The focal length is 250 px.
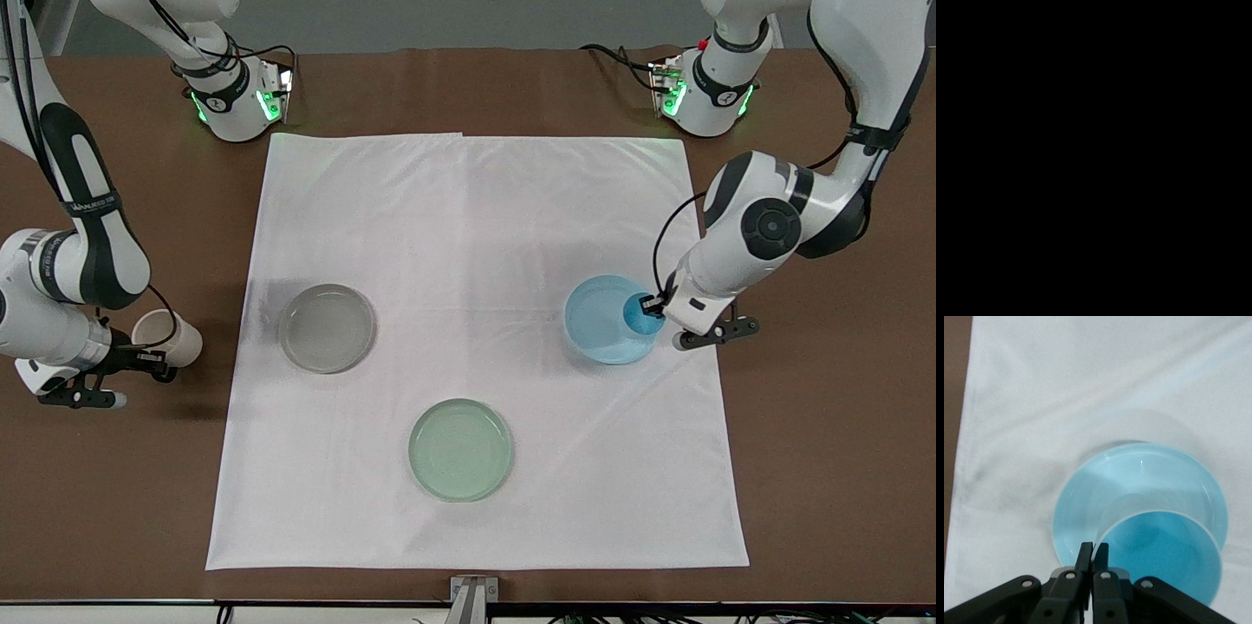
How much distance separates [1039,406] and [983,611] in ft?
0.630

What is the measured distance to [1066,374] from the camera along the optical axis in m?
0.240

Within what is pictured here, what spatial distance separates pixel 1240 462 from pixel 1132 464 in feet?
0.382

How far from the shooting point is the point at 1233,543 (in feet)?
0.917

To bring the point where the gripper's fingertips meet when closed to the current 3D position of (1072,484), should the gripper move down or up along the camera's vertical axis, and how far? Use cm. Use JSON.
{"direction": "up", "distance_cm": 4.9}

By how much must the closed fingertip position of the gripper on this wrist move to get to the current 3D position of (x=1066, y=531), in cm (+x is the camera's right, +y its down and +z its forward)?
(-3.2, 0.3, 10.8)

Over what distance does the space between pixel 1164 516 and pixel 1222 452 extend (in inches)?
3.58

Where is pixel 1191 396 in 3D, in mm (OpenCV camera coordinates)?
(93, -73, 242)

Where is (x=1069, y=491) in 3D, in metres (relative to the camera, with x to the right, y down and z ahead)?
(-0.030, 0.022, 0.263)

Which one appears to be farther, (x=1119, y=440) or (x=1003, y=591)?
(x=1119, y=440)

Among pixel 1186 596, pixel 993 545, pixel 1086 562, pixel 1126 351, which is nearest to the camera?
pixel 1186 596

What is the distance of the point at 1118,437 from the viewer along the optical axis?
0.253m

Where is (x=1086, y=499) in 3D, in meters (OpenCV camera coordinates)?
(-0.012, 0.031, 0.263)

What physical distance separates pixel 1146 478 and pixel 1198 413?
84 mm

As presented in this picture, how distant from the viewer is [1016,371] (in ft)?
0.788

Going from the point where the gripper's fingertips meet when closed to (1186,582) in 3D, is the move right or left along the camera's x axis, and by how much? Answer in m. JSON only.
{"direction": "right", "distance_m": 0.075}

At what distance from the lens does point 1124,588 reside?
0.375ft

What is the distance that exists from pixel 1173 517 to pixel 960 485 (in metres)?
0.223

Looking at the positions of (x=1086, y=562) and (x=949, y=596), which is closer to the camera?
(x=1086, y=562)

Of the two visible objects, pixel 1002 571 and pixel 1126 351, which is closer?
pixel 1126 351

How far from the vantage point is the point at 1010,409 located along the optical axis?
9.78 inches

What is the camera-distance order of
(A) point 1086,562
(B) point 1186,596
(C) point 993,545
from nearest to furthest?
1. (B) point 1186,596
2. (A) point 1086,562
3. (C) point 993,545

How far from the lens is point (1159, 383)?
9.45 inches

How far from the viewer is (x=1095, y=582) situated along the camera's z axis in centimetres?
11.3

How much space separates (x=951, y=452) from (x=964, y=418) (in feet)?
0.129

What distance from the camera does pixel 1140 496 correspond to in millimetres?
259

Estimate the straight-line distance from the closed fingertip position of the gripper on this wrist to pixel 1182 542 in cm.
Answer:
10.4
